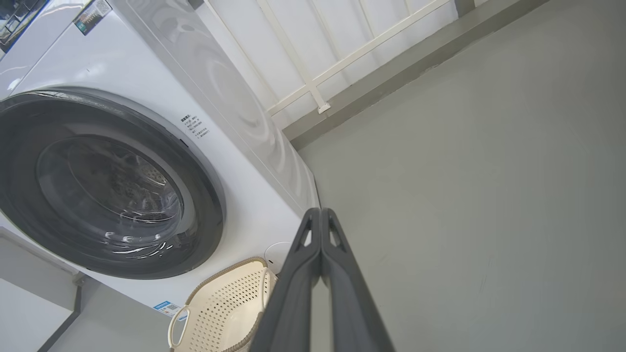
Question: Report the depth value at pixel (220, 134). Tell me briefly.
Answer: About 440 millimetres.

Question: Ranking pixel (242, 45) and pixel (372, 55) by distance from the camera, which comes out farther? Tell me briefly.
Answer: I'd go with pixel (372, 55).

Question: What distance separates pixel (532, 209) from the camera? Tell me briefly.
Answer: Maybe 452 millimetres.

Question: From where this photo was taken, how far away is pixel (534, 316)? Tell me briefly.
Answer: Close to 340 millimetres.

